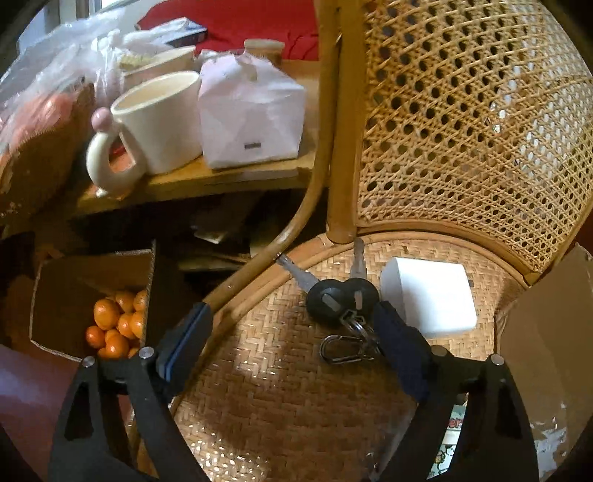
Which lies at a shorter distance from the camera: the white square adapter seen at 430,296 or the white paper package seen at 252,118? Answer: The white square adapter, it seems.
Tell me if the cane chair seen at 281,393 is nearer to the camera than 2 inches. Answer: no
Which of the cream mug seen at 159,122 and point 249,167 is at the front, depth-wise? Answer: That would be the cream mug seen at 159,122.
